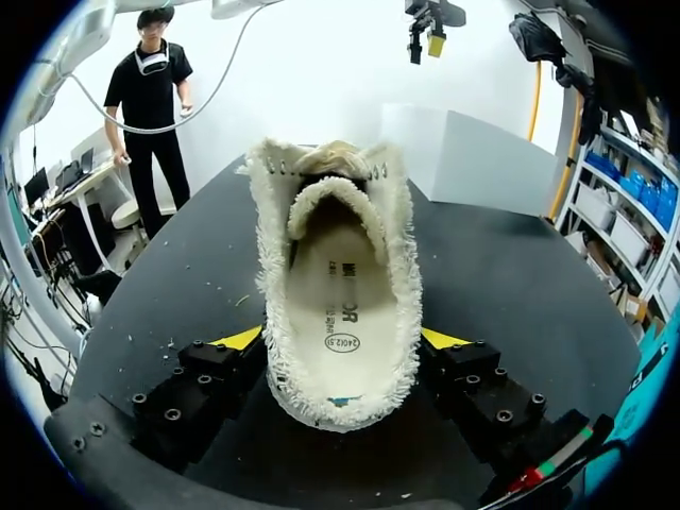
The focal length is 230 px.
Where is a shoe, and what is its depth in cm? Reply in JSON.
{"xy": [338, 281], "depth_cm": 13.4}
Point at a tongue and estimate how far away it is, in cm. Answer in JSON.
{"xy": [338, 188], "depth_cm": 11.7}
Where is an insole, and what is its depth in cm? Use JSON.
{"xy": [341, 303], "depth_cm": 12.3}
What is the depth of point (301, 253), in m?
0.139
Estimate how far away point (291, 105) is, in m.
1.172
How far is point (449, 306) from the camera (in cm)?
15.6
